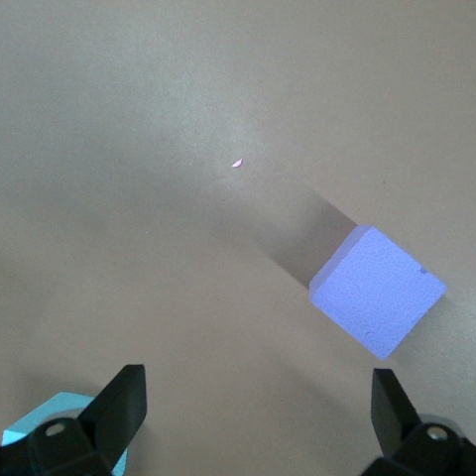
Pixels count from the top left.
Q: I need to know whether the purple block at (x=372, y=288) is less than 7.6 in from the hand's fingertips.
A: yep
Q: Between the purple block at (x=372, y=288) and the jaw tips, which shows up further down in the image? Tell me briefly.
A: The jaw tips are further down in the image.
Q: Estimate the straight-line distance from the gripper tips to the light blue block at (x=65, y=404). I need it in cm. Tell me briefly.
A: The light blue block at (x=65, y=404) is located 21.8 cm from the end effector's fingertips.
